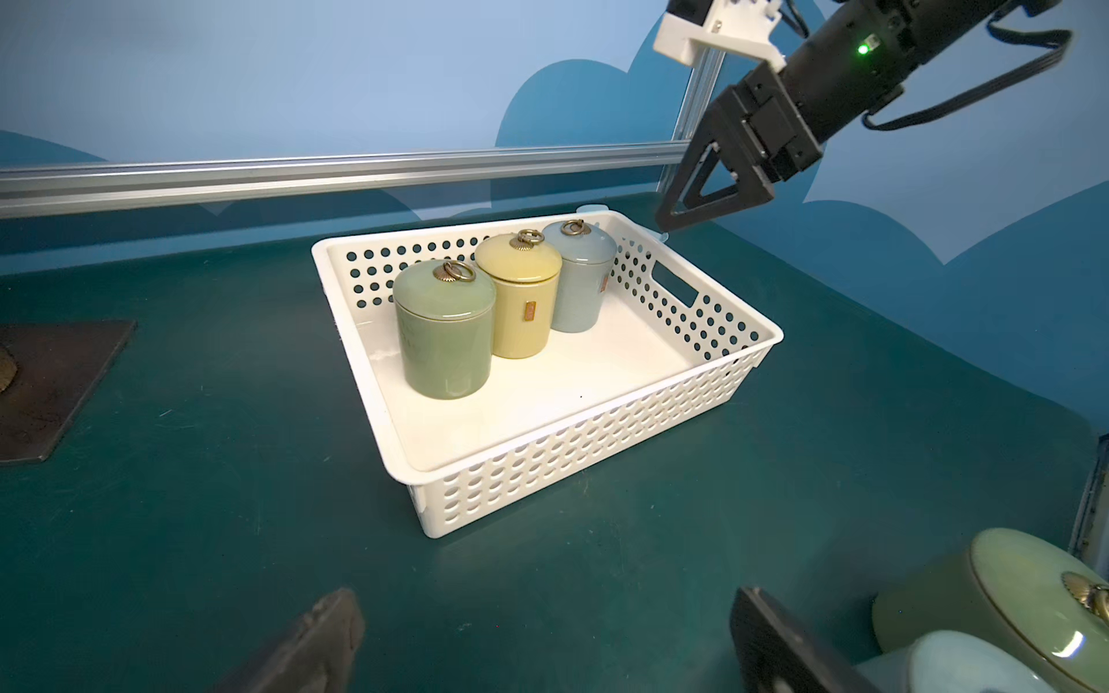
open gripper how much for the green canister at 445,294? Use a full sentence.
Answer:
The estimated width of the green canister at 445,294 is 71 mm.
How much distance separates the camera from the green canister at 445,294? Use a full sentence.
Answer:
In this image, the depth of the green canister at 445,294 is roughly 284 mm.
